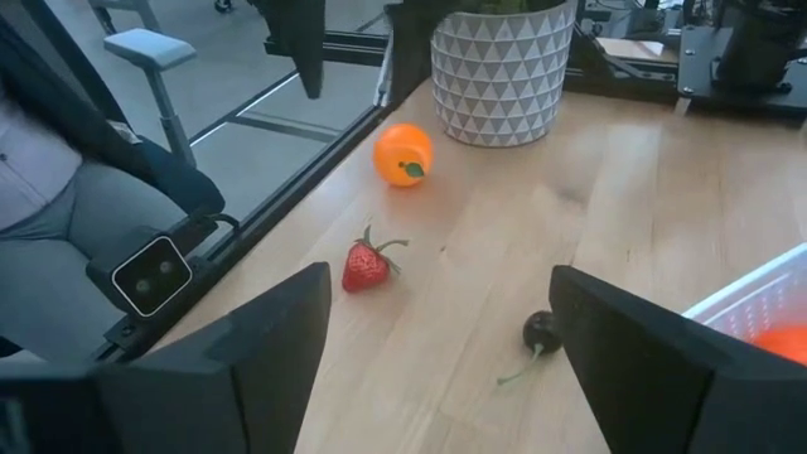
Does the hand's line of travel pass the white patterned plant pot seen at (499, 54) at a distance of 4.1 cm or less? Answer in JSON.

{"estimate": false}

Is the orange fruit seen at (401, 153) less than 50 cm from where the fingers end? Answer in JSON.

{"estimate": true}

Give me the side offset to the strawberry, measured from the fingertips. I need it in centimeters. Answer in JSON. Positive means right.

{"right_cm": -3.3}

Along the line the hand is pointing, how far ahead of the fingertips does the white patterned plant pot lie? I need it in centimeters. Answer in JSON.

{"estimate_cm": 28.1}

